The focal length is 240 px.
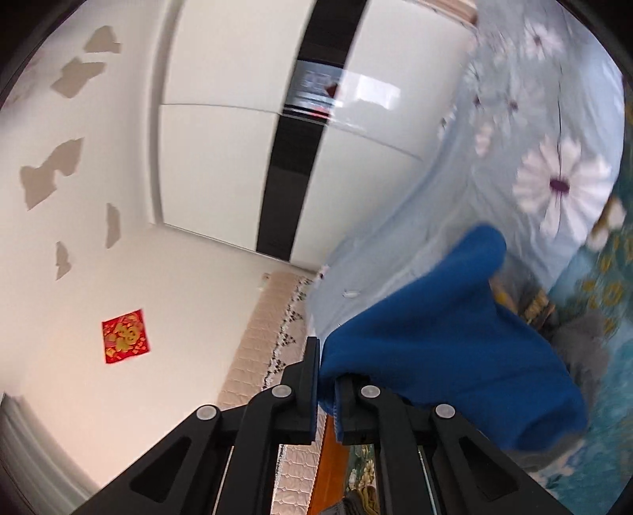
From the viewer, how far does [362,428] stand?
6.3 cm

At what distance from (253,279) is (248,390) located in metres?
0.873

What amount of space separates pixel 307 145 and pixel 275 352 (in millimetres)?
1189

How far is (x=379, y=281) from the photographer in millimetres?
814

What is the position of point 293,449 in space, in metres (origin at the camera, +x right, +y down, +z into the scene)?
(-0.119, 0.722, 0.847)

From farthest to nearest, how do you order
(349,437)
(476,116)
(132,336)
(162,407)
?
(132,336) > (162,407) > (476,116) > (349,437)

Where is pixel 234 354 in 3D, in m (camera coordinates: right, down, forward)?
(-0.492, 0.428, 1.268)

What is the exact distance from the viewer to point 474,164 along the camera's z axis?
1.544 feet

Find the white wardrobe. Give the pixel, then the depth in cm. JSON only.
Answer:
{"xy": [222, 150], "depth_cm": 137.1}

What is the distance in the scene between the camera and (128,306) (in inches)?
49.53

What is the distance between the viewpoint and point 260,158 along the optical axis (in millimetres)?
1387

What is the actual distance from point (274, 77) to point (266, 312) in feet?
4.705

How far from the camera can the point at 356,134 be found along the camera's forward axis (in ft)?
3.973

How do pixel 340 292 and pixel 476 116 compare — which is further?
pixel 340 292

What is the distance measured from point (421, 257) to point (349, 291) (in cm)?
33.8

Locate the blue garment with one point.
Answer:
[447,349]

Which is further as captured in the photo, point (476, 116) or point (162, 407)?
point (162, 407)

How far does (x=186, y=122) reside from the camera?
1241 millimetres

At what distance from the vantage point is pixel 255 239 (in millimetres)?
1808
